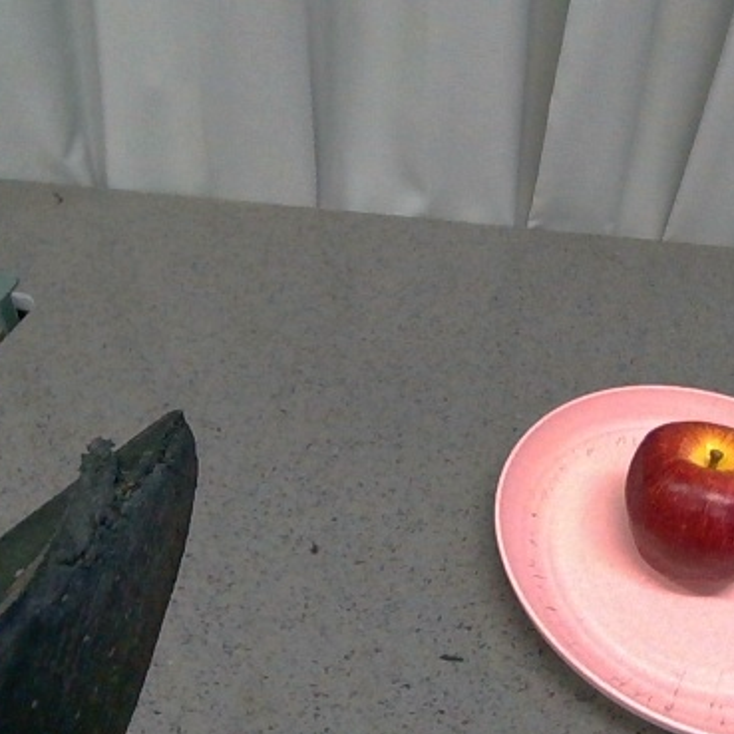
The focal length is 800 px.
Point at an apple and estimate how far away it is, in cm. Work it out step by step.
Position in the image: (701, 484)
Edge pixels: (704, 422), (704, 585)
Size in pixels = 585 - 422 = 163 px
True size ≈ 8.1 cm
Depth = focal length * true size / size in pixels = 800 * 8.1 / 163 = 39.8 cm
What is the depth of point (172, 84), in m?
0.704
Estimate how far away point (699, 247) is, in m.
0.737
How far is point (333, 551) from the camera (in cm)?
42.4
